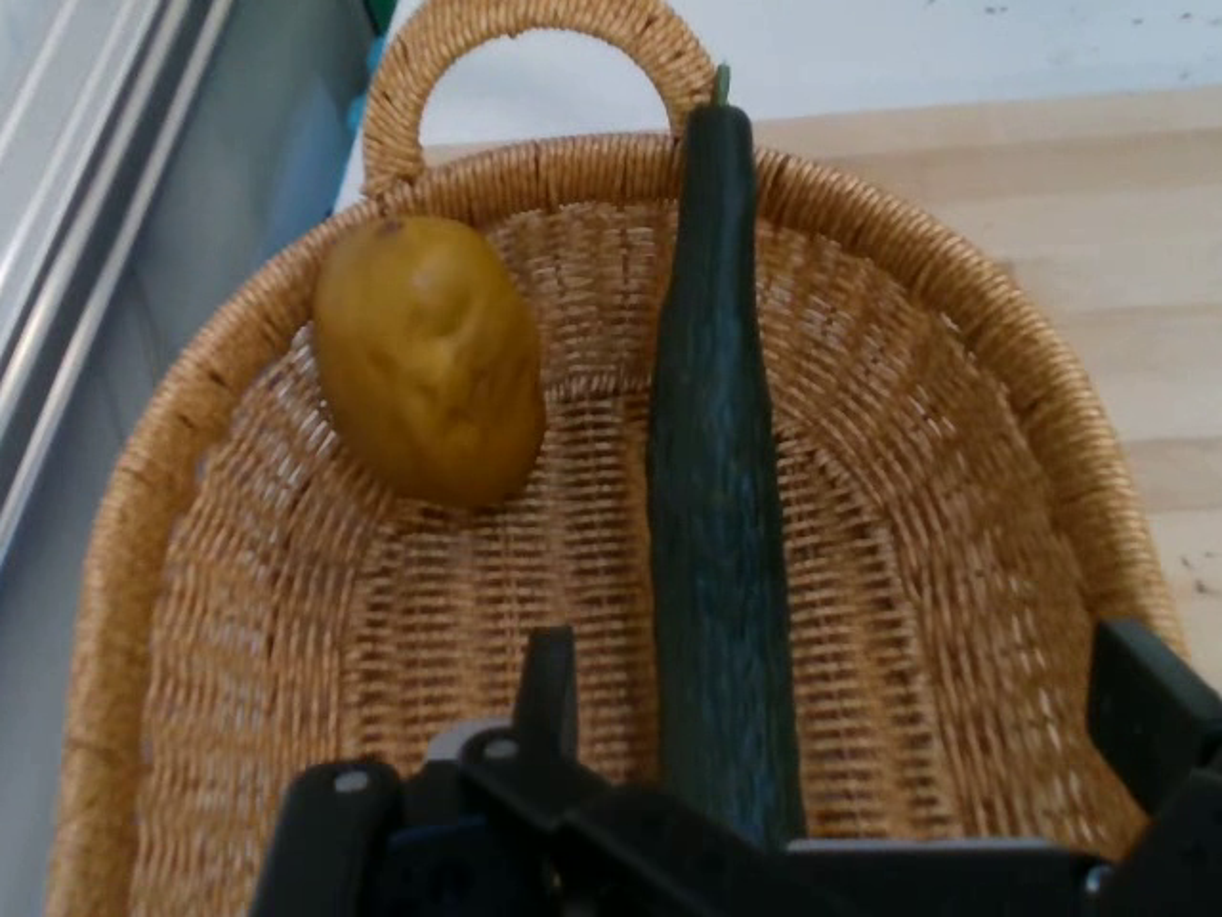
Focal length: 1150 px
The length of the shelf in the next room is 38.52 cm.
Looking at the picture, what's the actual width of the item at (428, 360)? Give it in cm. 6.3
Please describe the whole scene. A woven wicker basket holds a wrinkled, yellowish-brown oval item and a long dark green vegetable. Black gripper parts reach in from the bottom and right edges. Around the basket are a pale wooden surface, a white area and some metal rails.
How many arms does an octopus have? An octopus has eight arms.
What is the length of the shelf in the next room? The shelf in the next room is 38.52 cm long.
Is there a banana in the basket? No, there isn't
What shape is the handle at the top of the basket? A curved arch
